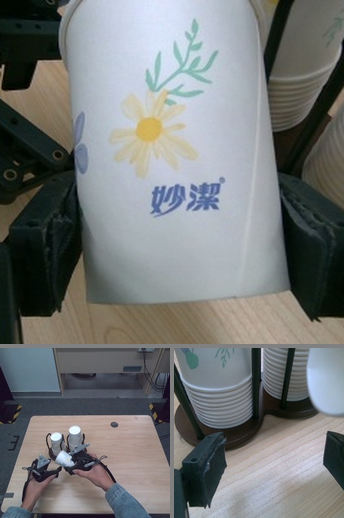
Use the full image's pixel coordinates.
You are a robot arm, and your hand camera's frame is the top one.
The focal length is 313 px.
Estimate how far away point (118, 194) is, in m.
0.075
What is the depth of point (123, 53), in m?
0.075
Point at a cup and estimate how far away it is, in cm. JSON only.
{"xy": [175, 158], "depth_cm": 7.2}
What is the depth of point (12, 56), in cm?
16.0
